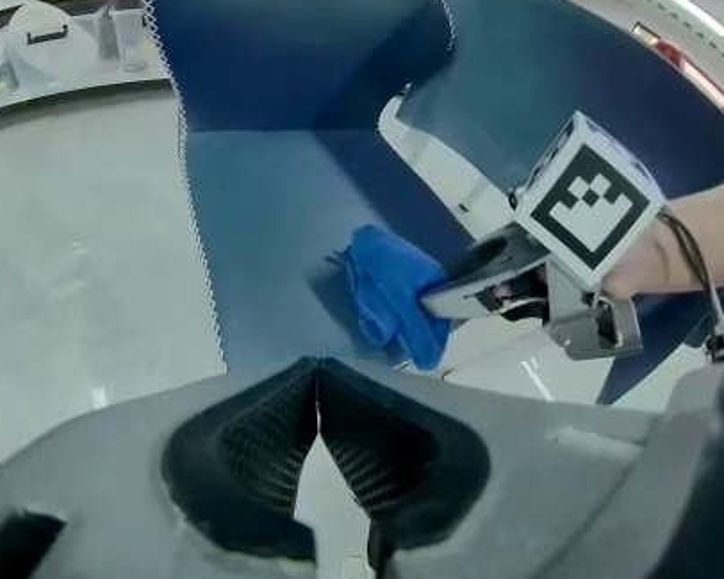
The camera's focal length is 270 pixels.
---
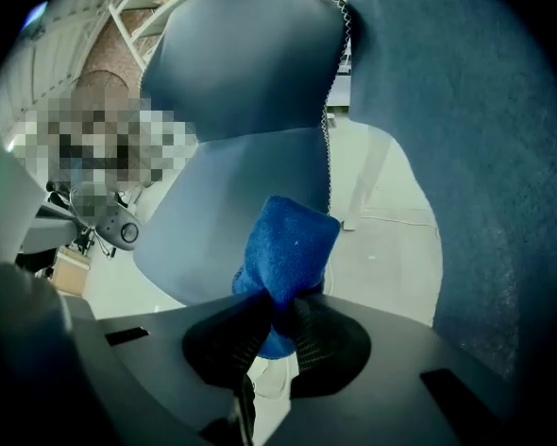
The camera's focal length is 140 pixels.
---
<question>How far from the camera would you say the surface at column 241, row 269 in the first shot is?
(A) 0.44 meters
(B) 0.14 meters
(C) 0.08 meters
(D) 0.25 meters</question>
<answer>D</answer>
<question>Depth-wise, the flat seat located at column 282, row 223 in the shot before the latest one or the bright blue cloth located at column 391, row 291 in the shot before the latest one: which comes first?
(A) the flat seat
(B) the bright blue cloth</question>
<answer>B</answer>
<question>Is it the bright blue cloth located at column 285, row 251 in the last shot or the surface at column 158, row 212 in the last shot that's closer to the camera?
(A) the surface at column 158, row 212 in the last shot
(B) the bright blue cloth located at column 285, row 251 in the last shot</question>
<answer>B</answer>
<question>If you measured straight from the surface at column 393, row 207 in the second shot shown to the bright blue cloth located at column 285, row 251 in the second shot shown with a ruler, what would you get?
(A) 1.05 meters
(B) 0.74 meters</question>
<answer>B</answer>
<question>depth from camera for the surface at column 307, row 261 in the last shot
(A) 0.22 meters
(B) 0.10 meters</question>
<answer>B</answer>
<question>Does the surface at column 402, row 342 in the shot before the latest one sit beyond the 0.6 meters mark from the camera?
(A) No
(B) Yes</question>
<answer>A</answer>
